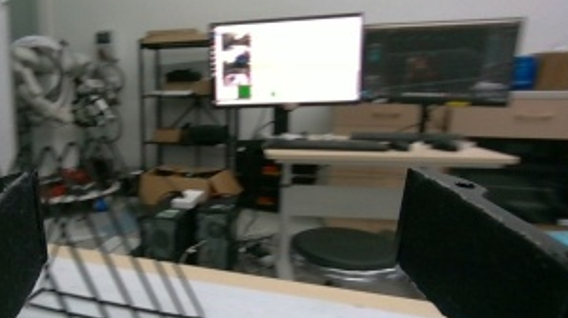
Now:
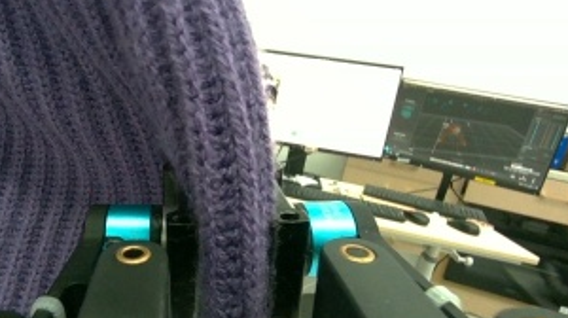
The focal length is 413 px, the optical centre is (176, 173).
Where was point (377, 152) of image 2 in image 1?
[352, 96]
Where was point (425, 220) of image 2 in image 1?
[406, 147]
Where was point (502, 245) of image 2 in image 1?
[481, 154]
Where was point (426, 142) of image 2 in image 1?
[398, 80]
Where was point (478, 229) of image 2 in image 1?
[457, 146]
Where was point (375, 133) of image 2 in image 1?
[348, 79]
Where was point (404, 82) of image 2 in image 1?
[366, 28]
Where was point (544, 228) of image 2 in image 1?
[530, 147]
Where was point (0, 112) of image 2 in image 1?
out of view
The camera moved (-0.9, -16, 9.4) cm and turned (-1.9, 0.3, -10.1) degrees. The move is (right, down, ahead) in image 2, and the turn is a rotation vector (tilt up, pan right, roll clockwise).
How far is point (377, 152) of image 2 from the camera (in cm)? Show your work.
Match in image 1: (352, 96)
Lens distortion: small
Without the rotation = (352, 96) rotated by (1.9, -0.3, 10.1) degrees = (362, 114)
Disparity in y = 114 - 152 = -38 px
Pixels from centre = 114 - 173 = -59 px
Depth = (focal length · move down - pixels from centre · move ahead) / disparity = (413 · (-16) - (-59) · 9.4) / (-38) = (-6608 - (-554.6)) / (-38) = -6053.4 / (-38) = 159.3 cm
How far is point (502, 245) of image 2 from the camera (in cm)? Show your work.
Match in image 1: (481, 154)
Lens distortion: small
Without the rotation = (481, 154) rotated by (1.9, -0.3, 10.1) degrees = (477, 194)
Disparity in y = 194 - 245 = -51 px
Pixels from centre = 194 - 173 = 21 px
Depth = (focal length · move down - pixels from centre · move ahead) / disparity = (413 · (-16) - 21 · 9.4) / (-51) = (-6608 - 197.4) / (-51) = -6805.4 / (-51) = 133.4 cm
